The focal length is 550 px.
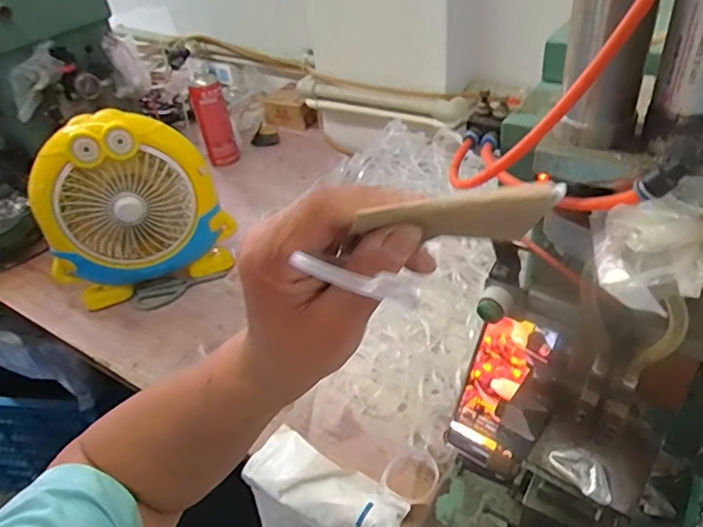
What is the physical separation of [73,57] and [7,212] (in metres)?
0.296

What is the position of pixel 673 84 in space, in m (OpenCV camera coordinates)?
(0.146, -0.081, 0.245)

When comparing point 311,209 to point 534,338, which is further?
point 534,338

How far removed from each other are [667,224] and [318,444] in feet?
1.669

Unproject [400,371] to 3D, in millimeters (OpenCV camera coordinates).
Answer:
(62, 135, 688)

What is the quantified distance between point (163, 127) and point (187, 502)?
1.830 ft

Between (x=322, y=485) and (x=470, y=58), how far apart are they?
0.852 meters

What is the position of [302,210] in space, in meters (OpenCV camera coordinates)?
(-0.018, -0.020, 0.209)

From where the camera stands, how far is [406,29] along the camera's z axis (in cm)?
122.4

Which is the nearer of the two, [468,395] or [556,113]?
[556,113]

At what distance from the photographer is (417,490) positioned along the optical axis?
591 millimetres

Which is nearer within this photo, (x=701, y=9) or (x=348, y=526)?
(x=701, y=9)

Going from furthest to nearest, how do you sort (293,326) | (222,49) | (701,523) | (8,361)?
(222,49), (8,361), (701,523), (293,326)

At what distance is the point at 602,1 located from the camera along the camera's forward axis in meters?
0.246

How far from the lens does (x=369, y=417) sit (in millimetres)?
678

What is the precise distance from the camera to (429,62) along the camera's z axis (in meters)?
1.245

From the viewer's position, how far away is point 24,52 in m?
0.974

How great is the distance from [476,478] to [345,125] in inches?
34.58

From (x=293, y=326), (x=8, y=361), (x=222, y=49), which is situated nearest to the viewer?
(x=293, y=326)

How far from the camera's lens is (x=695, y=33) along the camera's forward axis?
0.748ft

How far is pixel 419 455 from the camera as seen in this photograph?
59.9cm

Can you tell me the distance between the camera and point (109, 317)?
0.872m
